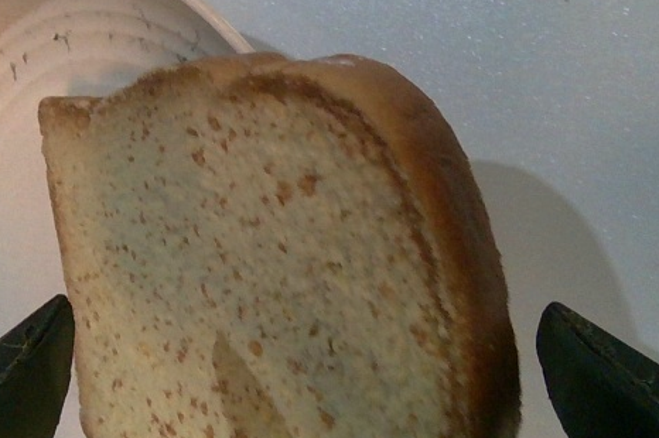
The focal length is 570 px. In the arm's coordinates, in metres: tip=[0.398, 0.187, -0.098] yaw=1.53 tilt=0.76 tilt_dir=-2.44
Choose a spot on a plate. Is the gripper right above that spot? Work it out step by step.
Plate: pixel (43, 20)
Where the gripper would land: (304, 318)
Gap right in the image ≈ -0.118 m
Gap up in the image ≈ 0.081 m
Image right, in the arm's axes = (cos(yaw), sin(yaw)) = (cos(1.53), sin(1.53)) = (0.041, 0.999)
Image up, in the arm's axes = (-sin(yaw), cos(yaw)) = (-0.999, 0.041)
Move = gap right * image right + gap up * image up = -0.118 * (0.041, 0.999) + 0.081 * (-0.999, 0.041) = (-0.086, -0.115) m
New position = tip + move = (0.398, 0.187) + (-0.086, -0.115) = (0.312, 0.072) m
Distance to move = sqrt((-0.086)^2 + (-0.115)^2) = 0.144 m
Lined up (within 0.02 m)? 0.144 >= 0.02, so no
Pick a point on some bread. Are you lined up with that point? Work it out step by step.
Bread: pixel (289, 293)
Where the gripper would land: (304, 318)
Gap right in the image ≈ -0.004 m
Gap up in the image ≈ 0.004 m
Image right, in the arm's axes = (cos(yaw), sin(yaw)) = (cos(1.53), sin(1.53)) = (0.041, 0.999)
Image up, in the arm's axes = (-sin(yaw), cos(yaw)) = (-0.999, 0.041)
Move = gap right * image right + gap up * image up = -0.004 * (0.041, 0.999) + 0.004 * (-0.999, 0.041) = (-0.004, -0.004) m
New position = tip + move = (0.398, 0.187) + (-0.004, -0.004) = (0.394, 0.183) m
Distance to move = sqrt((-0.004)^2 + (-0.004)^2) = 0.006 m
Lined up (within 0.02 m)? 0.006 < 0.02, so yes
